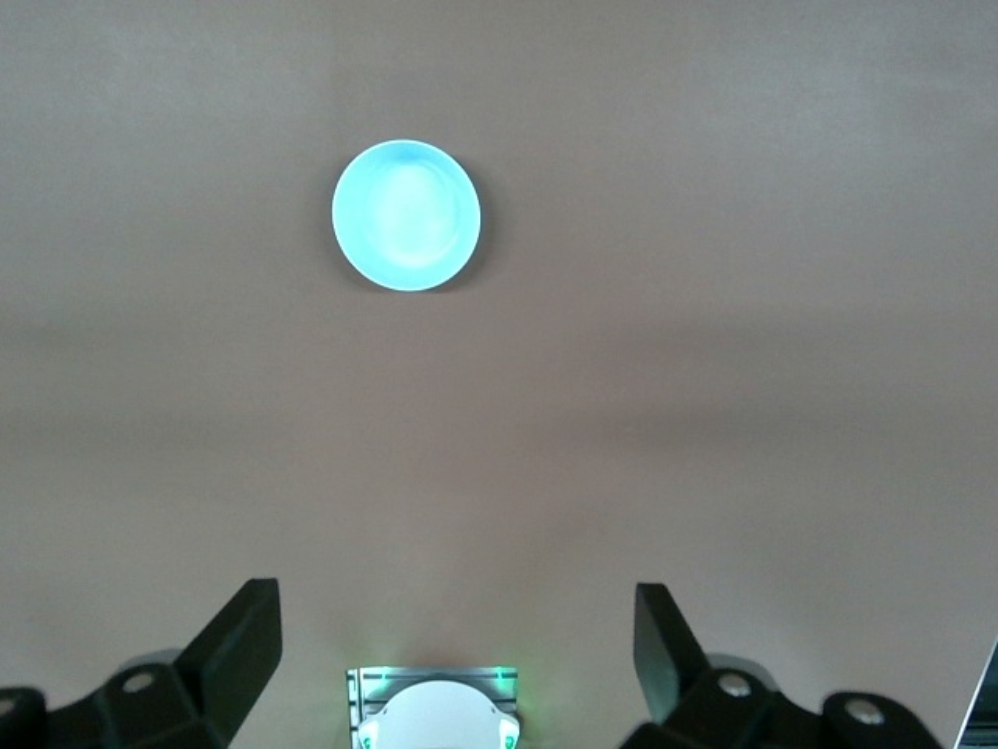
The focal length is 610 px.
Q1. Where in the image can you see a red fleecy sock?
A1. Can't see any red fleecy sock.

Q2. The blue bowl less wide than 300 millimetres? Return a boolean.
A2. True

